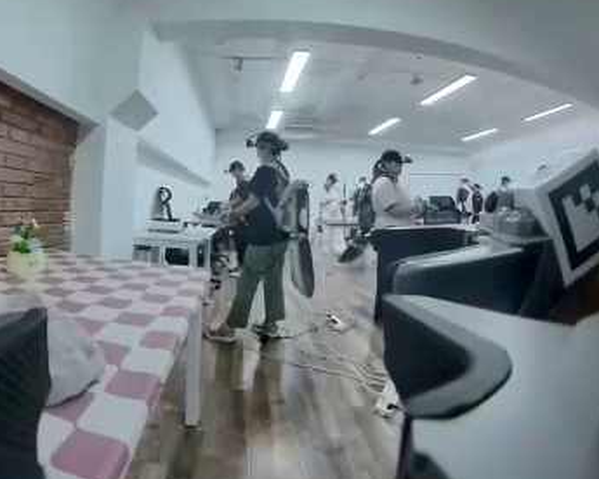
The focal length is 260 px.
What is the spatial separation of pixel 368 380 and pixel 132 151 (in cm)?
206.2

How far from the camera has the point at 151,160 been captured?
7.442 ft

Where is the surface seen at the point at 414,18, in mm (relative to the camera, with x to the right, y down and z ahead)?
(891, -1411, 1407)

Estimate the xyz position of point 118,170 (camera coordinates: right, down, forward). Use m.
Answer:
(-1.027, -0.364, 1.231)

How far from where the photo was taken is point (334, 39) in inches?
57.67

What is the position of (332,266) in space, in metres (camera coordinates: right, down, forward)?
(0.544, 0.445, 4.538)

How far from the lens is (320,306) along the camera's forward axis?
280.0cm

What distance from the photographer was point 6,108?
1.619 ft

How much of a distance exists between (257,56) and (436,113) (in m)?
3.393

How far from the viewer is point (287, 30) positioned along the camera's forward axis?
1337 millimetres

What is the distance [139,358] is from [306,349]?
1684 millimetres

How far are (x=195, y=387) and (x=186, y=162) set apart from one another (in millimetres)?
2822

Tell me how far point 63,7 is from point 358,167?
514.3 cm

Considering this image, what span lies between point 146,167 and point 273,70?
8.103 feet

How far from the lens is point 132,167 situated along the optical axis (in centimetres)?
141.5

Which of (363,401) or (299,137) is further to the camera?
(299,137)

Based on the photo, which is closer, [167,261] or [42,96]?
[42,96]

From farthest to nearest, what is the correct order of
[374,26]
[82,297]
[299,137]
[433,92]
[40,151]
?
[299,137], [433,92], [374,26], [40,151], [82,297]

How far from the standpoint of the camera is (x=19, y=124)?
0.588 meters

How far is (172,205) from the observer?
311.3 cm

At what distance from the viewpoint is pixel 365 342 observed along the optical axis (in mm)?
2098

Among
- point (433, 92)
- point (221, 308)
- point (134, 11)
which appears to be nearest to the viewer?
point (134, 11)

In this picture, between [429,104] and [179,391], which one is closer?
[179,391]
